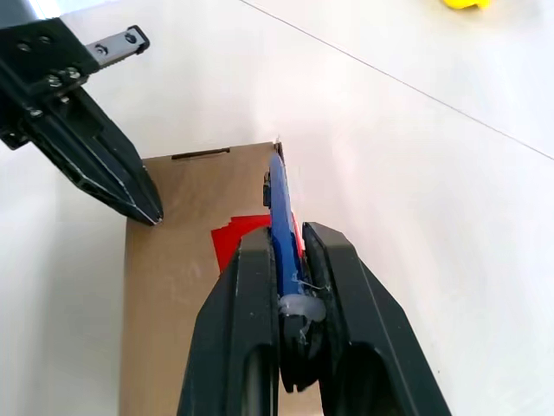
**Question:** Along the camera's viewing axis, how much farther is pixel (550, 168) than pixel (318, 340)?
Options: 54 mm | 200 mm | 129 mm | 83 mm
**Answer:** 200 mm

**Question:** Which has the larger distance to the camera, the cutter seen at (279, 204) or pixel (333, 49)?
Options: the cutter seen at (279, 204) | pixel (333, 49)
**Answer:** pixel (333, 49)

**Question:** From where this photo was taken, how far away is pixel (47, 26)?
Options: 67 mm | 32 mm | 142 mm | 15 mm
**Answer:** 142 mm

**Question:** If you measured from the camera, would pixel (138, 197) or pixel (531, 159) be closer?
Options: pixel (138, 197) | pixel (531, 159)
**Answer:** pixel (138, 197)

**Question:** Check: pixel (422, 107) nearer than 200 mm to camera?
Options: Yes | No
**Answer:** No

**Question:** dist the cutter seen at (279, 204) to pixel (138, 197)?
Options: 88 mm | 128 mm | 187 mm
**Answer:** 88 mm

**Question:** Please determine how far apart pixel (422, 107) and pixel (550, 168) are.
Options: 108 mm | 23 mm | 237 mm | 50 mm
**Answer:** 108 mm

